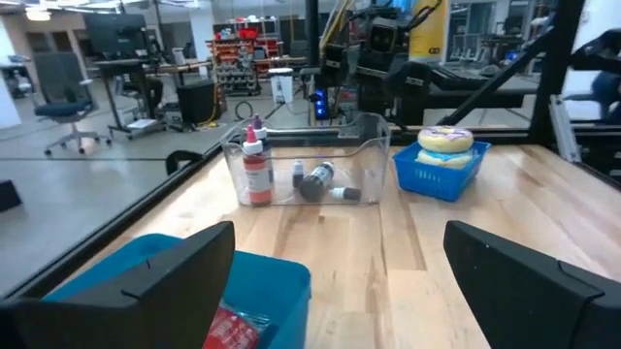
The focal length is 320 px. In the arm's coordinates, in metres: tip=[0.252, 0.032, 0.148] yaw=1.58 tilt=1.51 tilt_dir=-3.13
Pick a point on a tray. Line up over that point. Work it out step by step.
Tray: pixel (262, 281)
Going straight down, the gripper lands: below the picture
Offset right in the picture ≈ -0.063 m
Offset up in the picture ≈ 0.122 m
Picture right, in the arm's axes = (cos(yaw), sin(yaw)) = (cos(1.58), sin(1.58)) = (-0.009, 1.000)
Picture up, in the arm's axes = (-sin(yaw), cos(yaw)) = (-1.000, -0.009)
Move = offset right · picture right + offset up · picture up = -0.063 · (-0.009, 1.000) + 0.122 · (-1.000, -0.009) = (-0.121, -0.064) m
Goal = tip + move = (0.252, 0.032) + (-0.121, -0.064) = (0.131, -0.032) m
Distance to move = √((-0.121)² + (-0.064)²) = 0.137 m
Lined up before moving (within 0.02 m)? 0.137 ≥ 0.02, so no
